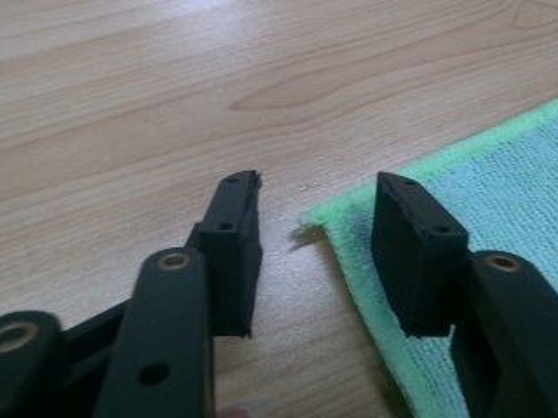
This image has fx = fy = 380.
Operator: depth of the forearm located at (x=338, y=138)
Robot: Forearm not visible
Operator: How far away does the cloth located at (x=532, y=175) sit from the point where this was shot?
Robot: 4.9 inches
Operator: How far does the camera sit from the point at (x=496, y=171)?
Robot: 4.9 inches
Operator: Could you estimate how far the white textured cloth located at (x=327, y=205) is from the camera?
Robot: Not in the image
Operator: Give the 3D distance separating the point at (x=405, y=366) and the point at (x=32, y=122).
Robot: 5.2 inches
